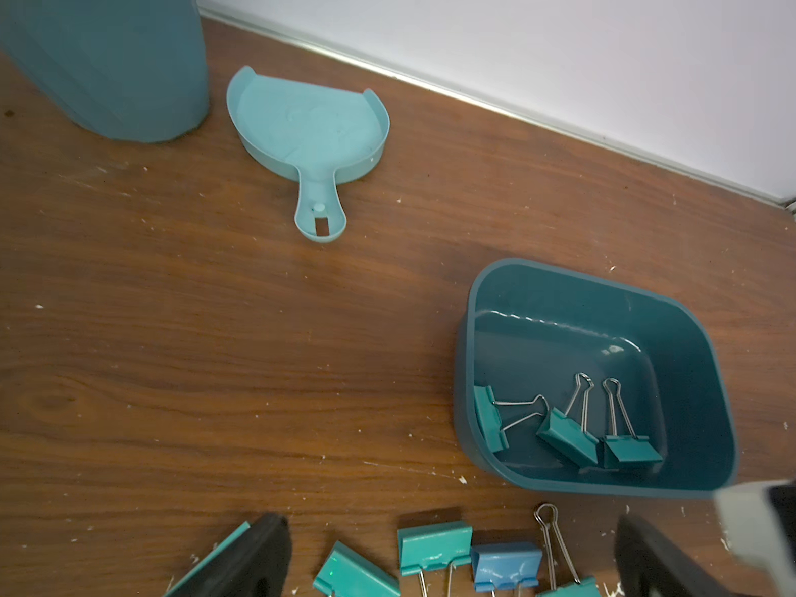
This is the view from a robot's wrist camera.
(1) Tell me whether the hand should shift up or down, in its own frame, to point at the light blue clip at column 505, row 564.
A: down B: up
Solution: A
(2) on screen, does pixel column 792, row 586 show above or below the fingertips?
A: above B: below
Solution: B
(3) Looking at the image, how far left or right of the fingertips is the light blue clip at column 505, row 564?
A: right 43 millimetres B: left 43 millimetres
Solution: A
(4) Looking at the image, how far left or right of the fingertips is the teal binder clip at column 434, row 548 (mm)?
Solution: left 9 millimetres
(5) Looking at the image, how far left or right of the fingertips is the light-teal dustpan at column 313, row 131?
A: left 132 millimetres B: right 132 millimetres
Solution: A
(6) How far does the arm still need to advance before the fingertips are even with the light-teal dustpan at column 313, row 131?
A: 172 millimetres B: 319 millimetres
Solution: B
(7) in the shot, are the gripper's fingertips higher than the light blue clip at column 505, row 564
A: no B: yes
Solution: B
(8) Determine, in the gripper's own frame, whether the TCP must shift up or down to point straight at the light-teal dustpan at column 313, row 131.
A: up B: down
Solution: A
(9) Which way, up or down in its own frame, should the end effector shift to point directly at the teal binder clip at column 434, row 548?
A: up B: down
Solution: B
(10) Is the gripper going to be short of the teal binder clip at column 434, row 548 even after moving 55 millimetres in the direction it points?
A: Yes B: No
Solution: A
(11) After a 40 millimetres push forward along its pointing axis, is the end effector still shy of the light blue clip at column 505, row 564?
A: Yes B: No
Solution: A
